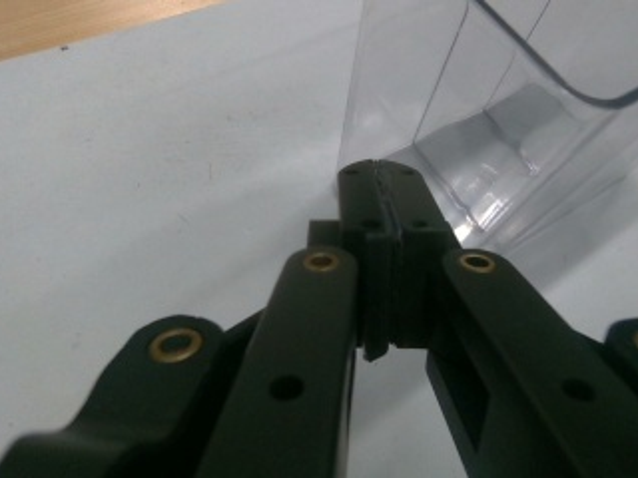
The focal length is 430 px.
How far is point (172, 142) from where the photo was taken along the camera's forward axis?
0.176 meters

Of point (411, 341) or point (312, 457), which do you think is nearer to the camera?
point (312, 457)

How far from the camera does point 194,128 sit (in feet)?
0.591

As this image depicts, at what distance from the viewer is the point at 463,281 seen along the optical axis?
7.5 centimetres

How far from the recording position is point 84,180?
166mm

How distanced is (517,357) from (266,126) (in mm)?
149

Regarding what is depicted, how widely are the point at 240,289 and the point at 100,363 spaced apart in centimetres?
4.8

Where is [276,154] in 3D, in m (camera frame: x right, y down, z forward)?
(-0.017, -0.034, 0.177)

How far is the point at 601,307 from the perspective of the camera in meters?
0.157

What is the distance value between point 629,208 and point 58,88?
24.5 cm

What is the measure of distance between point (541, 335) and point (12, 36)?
24.5cm

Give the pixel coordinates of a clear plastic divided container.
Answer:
(561,120)

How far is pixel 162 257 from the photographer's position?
15.4 cm

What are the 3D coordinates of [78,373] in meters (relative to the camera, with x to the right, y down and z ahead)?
(-0.073, 0.041, 0.136)

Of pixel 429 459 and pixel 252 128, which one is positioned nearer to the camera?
pixel 429 459

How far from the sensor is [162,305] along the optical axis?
14.7cm

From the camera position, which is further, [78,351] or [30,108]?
[30,108]

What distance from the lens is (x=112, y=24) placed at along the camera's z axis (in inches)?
8.13
